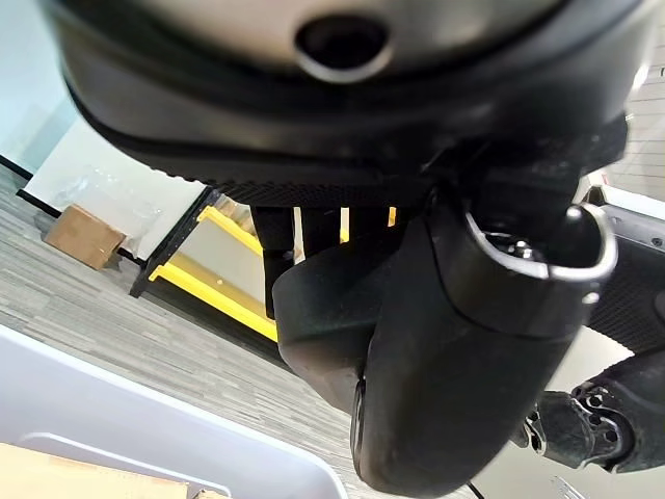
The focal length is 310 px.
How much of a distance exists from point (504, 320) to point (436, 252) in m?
0.020

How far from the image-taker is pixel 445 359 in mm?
74

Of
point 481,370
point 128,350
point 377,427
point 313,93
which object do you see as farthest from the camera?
point 128,350

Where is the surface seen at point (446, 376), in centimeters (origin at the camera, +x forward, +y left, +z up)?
(7.6, -2.5, -2.7)

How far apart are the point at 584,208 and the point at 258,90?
82 millimetres

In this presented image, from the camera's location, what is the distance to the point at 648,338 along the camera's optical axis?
0.532 feet

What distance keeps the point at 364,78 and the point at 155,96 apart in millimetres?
35

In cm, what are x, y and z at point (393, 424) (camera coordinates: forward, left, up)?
(8.9, -1.4, -4.6)

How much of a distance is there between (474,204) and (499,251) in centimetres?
1.1

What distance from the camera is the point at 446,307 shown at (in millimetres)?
69

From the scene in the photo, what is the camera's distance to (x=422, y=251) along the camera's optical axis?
0.235ft

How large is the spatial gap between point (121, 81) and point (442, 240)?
65 millimetres

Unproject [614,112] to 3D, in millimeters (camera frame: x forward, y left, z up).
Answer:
(55, -49, 27)

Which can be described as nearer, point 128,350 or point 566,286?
point 566,286

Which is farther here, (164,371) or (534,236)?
(164,371)

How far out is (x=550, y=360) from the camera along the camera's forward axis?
0.232ft

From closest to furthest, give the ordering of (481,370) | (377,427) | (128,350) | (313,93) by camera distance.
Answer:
(313,93), (481,370), (377,427), (128,350)

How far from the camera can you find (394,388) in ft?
0.278

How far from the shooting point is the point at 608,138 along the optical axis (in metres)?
0.060

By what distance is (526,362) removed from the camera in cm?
7.1

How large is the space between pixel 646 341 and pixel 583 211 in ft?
0.474

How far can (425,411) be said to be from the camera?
8.2 centimetres

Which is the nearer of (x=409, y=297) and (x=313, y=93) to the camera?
(x=313, y=93)
